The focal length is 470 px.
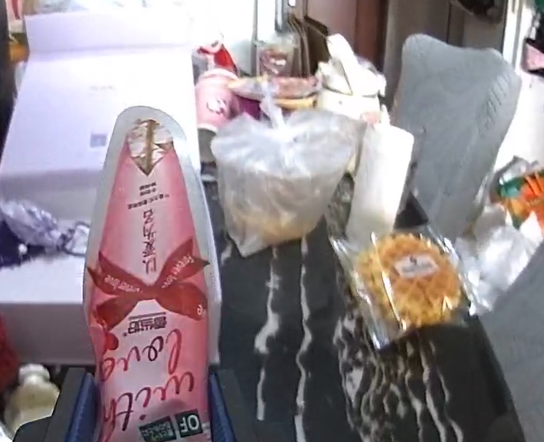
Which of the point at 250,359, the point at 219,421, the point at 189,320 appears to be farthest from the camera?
the point at 250,359

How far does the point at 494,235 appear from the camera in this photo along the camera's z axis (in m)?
1.76

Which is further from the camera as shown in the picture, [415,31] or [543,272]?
[415,31]

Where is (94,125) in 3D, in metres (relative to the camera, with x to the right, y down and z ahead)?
(-0.199, -0.113, 0.509)

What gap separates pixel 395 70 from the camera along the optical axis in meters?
3.70

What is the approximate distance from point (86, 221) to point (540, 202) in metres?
1.97

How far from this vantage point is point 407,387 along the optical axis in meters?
0.34

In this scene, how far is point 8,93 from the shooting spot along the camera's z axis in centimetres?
51.0

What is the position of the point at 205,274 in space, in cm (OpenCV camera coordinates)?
(-1.9, 1.6, 13.6)

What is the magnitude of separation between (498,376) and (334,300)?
16.8cm

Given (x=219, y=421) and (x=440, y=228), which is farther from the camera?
(x=440, y=228)

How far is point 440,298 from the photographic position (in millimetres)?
371

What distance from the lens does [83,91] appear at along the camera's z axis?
53.6 cm

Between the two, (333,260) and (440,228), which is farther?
(440,228)

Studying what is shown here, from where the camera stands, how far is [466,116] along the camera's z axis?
739 mm

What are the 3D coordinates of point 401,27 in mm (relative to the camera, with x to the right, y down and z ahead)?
(1104, -1526, 3495)

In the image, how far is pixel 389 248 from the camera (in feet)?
1.33

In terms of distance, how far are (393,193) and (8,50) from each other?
47.9 cm

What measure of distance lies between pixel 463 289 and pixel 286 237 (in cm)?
19.2

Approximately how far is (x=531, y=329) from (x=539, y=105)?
171.0 centimetres

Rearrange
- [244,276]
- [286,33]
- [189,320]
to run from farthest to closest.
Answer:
[286,33], [244,276], [189,320]

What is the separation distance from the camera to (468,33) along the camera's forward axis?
230.3 cm

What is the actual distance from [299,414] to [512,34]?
6.533ft
